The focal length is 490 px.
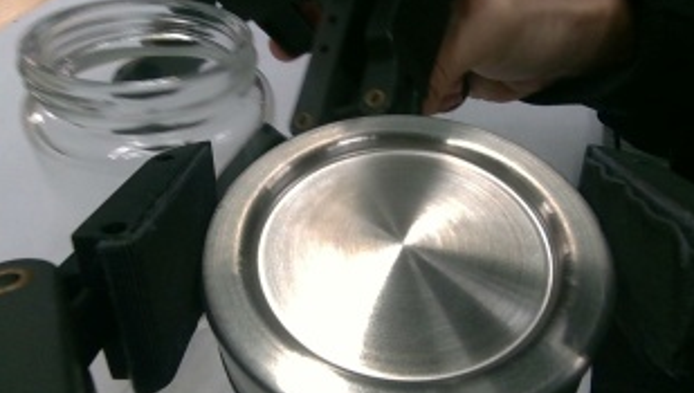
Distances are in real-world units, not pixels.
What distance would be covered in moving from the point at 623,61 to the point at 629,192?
0.523ft

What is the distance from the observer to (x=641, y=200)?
0.274 ft

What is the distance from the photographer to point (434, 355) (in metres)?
0.07

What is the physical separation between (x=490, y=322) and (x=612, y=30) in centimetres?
17.9

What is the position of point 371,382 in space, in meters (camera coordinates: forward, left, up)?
(0.070, -0.004, -0.027)

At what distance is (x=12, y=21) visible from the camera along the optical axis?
47.5 centimetres

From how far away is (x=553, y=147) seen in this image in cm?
33.9

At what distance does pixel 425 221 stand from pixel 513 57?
0.11 metres

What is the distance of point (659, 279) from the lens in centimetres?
7.9

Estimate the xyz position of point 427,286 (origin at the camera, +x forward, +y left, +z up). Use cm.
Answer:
(8.2, -1.4, -1.5)

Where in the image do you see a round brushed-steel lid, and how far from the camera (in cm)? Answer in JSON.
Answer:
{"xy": [407, 288], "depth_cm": 8.2}

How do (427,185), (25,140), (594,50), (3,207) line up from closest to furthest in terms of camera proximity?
1. (427,185)
2. (594,50)
3. (3,207)
4. (25,140)

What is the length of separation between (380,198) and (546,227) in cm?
3.2

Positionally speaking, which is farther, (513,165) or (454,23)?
(454,23)

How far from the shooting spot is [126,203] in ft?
0.27

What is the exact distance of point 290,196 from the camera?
0.317 feet

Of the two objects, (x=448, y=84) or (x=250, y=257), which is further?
(x=448, y=84)

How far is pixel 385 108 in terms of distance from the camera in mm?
129
